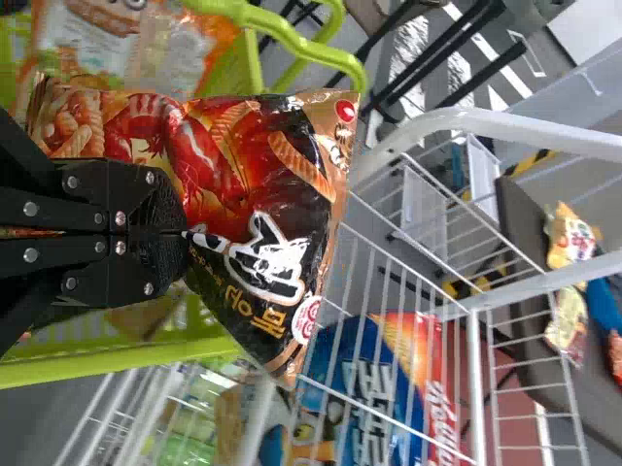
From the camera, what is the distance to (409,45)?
3.285 meters

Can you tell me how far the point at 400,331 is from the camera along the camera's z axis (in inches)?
16.12

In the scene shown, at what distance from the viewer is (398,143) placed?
32.3cm

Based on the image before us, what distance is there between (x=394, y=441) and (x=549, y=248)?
44.78 inches

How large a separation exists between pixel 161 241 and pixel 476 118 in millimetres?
245

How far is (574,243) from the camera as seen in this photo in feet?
4.008

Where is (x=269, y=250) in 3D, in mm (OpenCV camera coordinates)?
(-21, 10, 181)

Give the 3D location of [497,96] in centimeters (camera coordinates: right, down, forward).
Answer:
(214.6, -159.3, 449.4)

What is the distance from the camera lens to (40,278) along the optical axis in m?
0.109

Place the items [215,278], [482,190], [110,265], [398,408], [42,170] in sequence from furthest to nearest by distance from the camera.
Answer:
[482,190]
[398,408]
[215,278]
[110,265]
[42,170]

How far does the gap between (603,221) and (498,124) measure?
1580mm

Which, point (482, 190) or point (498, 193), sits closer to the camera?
point (498, 193)

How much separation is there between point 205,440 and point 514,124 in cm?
68.8

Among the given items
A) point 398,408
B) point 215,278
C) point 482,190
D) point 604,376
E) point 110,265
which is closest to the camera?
point 110,265

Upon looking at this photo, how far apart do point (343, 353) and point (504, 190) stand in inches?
42.16

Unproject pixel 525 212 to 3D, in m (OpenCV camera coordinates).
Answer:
(0.705, -0.063, 1.279)

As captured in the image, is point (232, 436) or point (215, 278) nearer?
point (215, 278)

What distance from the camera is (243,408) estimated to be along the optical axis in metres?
0.465

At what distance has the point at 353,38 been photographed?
8.684ft

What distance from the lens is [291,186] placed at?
0.189 m

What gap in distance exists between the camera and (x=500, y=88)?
15.348 feet

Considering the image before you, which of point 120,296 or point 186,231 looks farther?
point 186,231

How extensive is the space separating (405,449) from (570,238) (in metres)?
1.144
